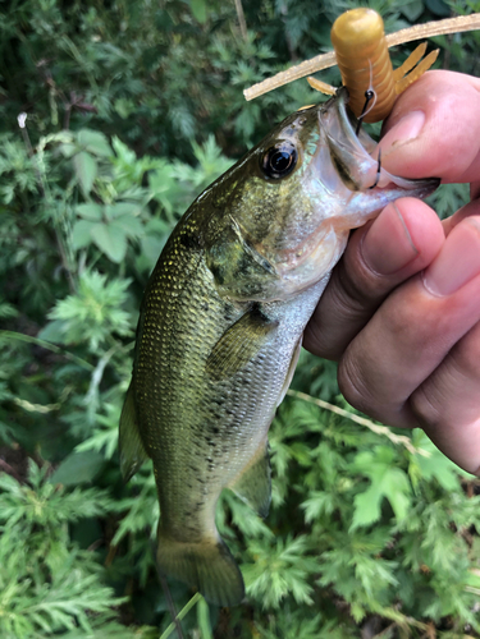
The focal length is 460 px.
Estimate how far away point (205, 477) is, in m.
0.151
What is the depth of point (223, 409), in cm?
13.5
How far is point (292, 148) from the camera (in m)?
0.107
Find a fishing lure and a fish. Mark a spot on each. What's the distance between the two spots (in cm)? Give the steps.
Fishing lure: pixel (371, 64), depth ≈ 8.9 cm
Fish: pixel (242, 327), depth ≈ 12.6 cm
Offset across the image ≈ 5.8 cm
Depth offset = 12.6 − 8.9 = 3.7 cm
Total distance = √(offset across the image² + depth offset²) = √(5.8² + 3.7²) = 6.9 cm
